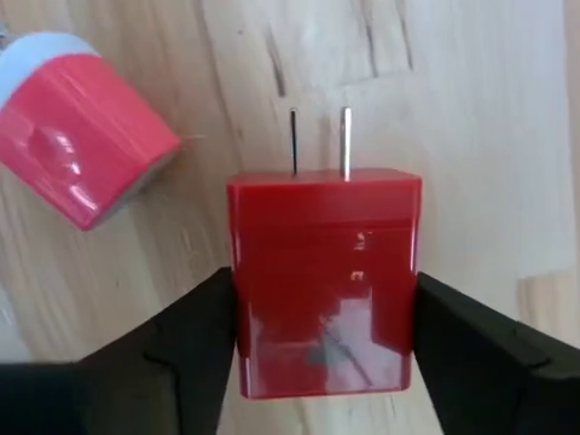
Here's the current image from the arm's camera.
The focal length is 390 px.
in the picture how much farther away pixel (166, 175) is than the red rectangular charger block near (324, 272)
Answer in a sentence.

Along the optical axis, pixel (166, 175) is offset behind the red rectangular charger block near (324, 272) by 24 mm.

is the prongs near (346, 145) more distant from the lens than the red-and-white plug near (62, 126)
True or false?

True.

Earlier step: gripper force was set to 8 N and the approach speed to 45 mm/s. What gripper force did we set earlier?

8 N

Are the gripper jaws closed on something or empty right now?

closed on something

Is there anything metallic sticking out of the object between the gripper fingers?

Yes, two thin metal prongs stick out of it.

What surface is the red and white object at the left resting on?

a light wooden surface

